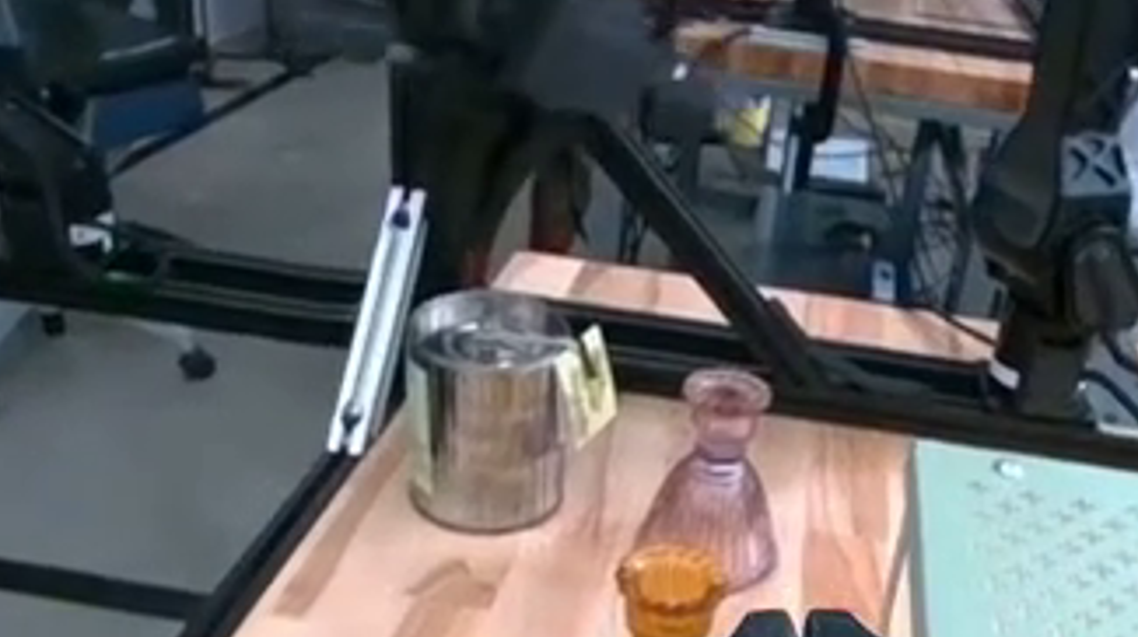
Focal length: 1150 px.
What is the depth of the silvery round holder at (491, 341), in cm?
55.1
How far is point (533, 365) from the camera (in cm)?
51.6
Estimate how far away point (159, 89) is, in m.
2.109
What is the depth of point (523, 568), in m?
0.532
